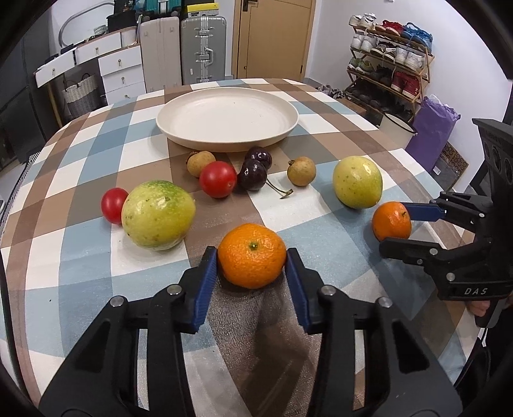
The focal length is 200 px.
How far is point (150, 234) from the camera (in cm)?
10.7
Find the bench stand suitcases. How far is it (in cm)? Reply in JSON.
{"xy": [203, 47], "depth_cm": 110.3}
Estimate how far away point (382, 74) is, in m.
1.010
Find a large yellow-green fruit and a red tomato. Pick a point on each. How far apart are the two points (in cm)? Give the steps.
Large yellow-green fruit: at (157, 218), depth ≈ 10.7 cm
Red tomato: at (217, 178), depth ≈ 15.5 cm
Difference in the image plane ≈ 4.0 cm
Depth difference = 15.5 - 10.7 = 4.8 cm
Total distance = √(difference in the image plane² + depth difference²) = √(4.0² + 4.8²) = 6.2 cm
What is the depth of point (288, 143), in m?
0.243
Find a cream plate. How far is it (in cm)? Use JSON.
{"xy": [227, 118], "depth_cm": 27.1}
